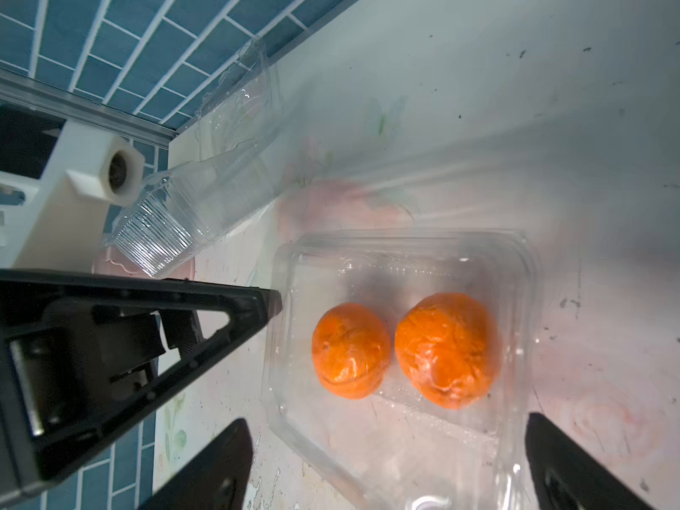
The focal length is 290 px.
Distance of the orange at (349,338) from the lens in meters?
approximately 0.190 m
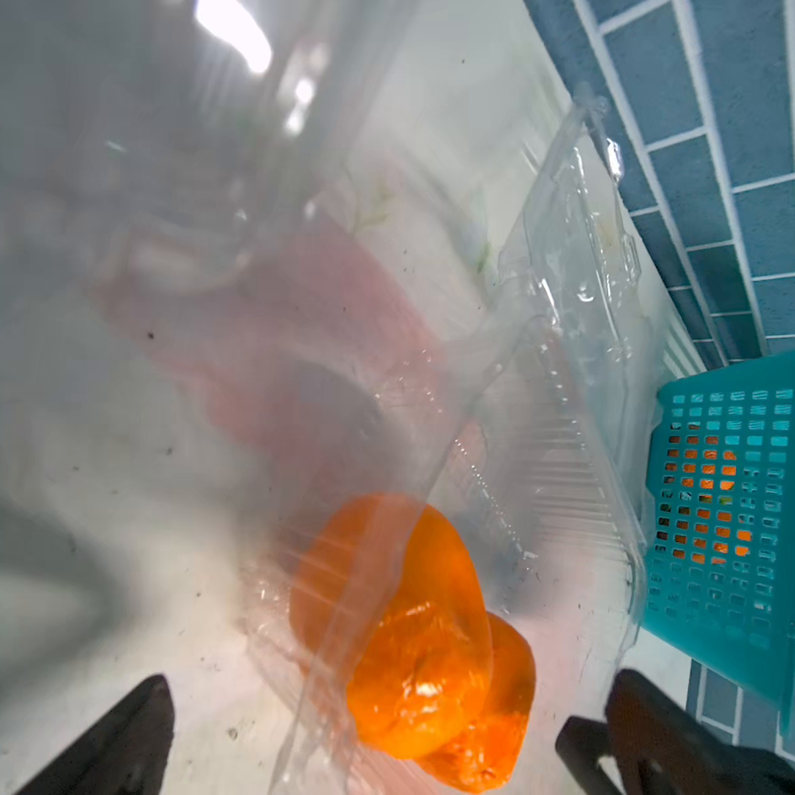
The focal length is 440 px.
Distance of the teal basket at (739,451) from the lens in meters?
approximately 0.333 m
